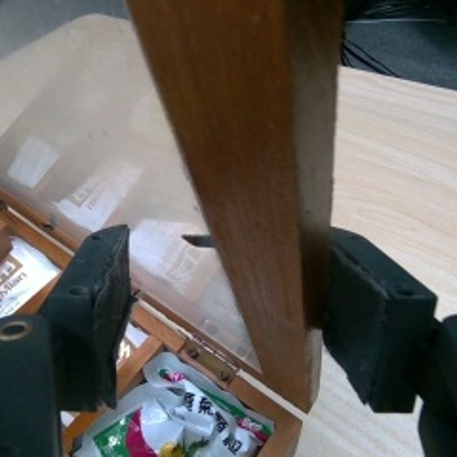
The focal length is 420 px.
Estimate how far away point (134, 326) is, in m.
0.188
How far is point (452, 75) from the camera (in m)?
1.405
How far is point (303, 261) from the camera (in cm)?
6.7
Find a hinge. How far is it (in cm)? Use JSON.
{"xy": [206, 357], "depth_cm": 17.2}
